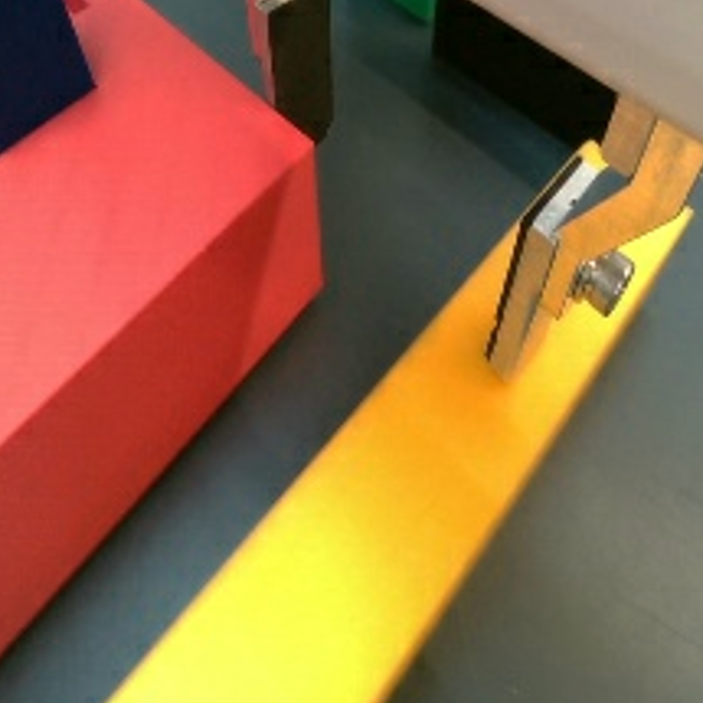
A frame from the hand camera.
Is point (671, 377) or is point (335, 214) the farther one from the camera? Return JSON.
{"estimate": "point (335, 214)"}
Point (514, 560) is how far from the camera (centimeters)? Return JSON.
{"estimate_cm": 14.8}
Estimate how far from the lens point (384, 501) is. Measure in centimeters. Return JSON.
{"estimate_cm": 11.8}
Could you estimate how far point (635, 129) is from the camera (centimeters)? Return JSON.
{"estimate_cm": 8.2}
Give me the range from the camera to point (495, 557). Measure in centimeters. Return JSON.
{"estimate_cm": 14.9}
